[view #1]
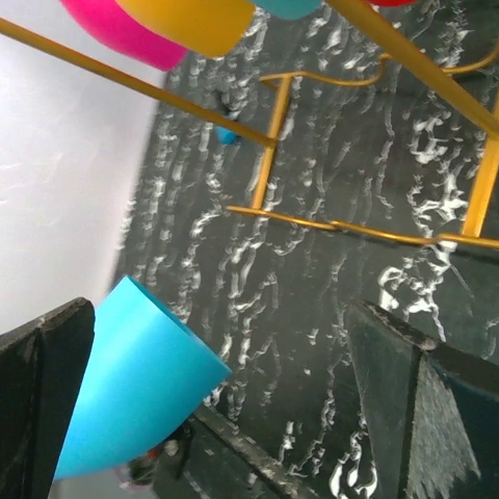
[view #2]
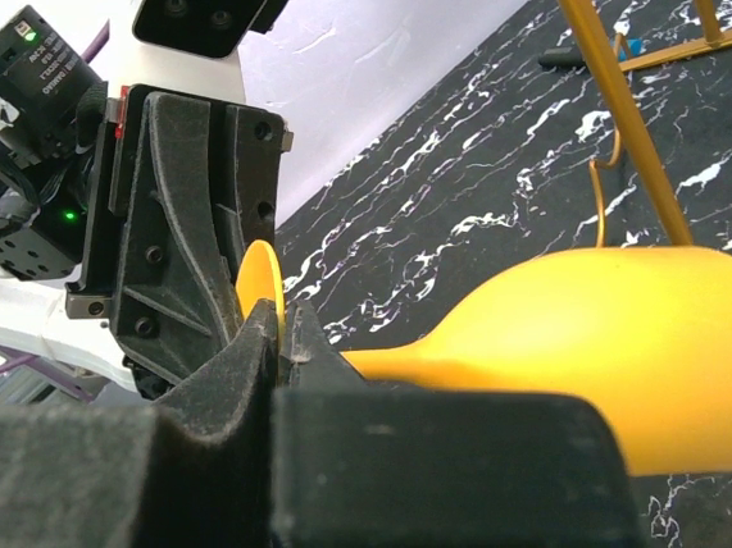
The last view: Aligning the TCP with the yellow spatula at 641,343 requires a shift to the right.
